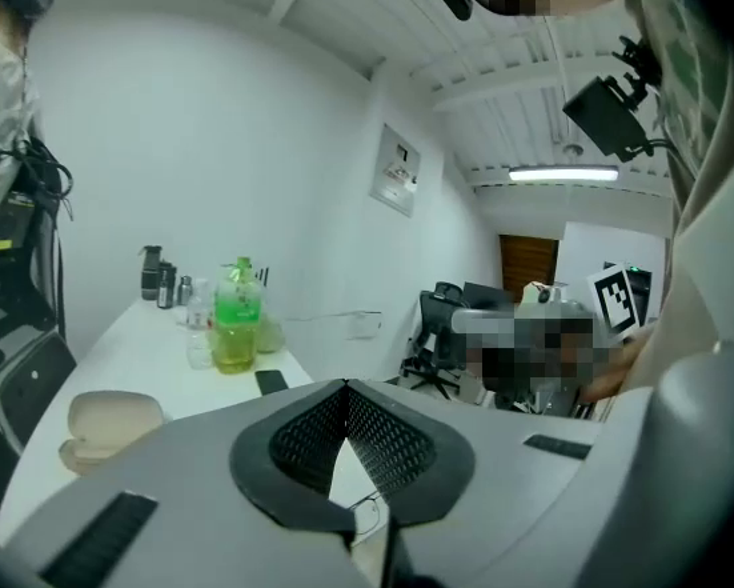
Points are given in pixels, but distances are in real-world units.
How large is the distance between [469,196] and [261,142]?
306.3cm

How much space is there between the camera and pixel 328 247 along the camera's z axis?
135.6 cm

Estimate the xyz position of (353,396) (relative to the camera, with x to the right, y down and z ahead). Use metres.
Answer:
(-0.006, 0.055, 0.101)

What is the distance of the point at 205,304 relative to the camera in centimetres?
38.9

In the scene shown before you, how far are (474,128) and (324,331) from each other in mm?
2699

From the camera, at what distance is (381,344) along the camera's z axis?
172.7 cm

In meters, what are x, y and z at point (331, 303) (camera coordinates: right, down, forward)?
(-0.239, 0.063, 1.326)

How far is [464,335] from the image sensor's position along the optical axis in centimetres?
17.8

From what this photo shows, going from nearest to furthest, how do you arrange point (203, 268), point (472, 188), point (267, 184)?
1. point (203, 268)
2. point (267, 184)
3. point (472, 188)

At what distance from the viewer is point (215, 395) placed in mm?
343

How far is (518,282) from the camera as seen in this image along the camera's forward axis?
4.488 m

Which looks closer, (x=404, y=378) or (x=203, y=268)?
(x=203, y=268)

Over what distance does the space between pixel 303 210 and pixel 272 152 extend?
0.401 m

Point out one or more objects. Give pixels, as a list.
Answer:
- glasses [369,514]
- case [109,424]

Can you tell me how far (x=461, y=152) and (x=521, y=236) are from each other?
3068mm

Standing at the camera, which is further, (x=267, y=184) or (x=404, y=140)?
(x=404, y=140)

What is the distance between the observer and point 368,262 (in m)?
1.395

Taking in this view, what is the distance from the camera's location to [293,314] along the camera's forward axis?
4.243ft
